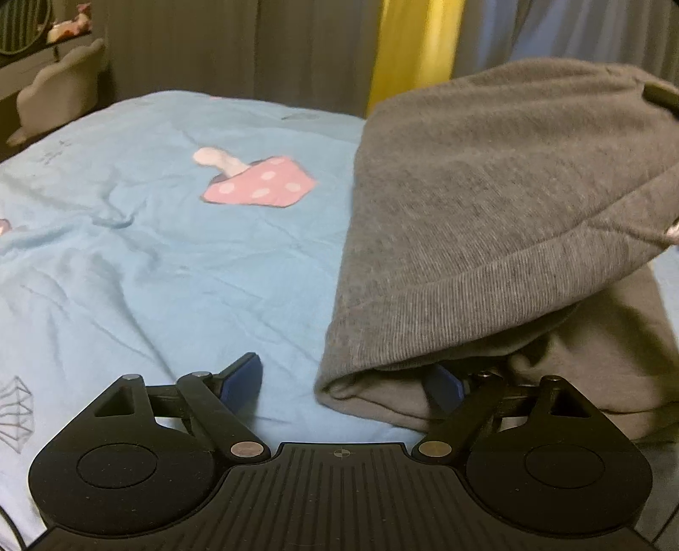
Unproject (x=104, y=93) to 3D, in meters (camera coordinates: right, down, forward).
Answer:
(-1.149, -0.895, 1.049)

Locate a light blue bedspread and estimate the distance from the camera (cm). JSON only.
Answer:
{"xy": [148, 255], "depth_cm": 20.6}

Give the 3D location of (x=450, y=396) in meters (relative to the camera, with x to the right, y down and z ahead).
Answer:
(0.040, 0.044, 0.105)

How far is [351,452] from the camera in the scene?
61 mm

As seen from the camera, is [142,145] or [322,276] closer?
[322,276]

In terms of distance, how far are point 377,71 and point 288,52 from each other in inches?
12.67

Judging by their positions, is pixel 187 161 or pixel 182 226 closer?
pixel 182 226

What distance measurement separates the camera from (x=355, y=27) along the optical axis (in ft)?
2.766

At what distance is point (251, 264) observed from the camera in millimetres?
211

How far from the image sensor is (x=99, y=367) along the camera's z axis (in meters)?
0.132

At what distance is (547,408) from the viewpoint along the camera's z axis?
68mm

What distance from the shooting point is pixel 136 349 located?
0.144m

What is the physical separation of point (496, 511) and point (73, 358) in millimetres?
202

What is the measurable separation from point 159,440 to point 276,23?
4.014 ft

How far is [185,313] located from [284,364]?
0.068 meters

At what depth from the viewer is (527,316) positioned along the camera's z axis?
0.086 m

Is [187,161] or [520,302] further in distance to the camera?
[187,161]

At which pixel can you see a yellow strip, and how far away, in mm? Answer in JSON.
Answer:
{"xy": [416, 50], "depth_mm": 877}

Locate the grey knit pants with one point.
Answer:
[489, 221]

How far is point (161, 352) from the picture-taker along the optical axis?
150 millimetres

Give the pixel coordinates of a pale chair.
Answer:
(58, 84)
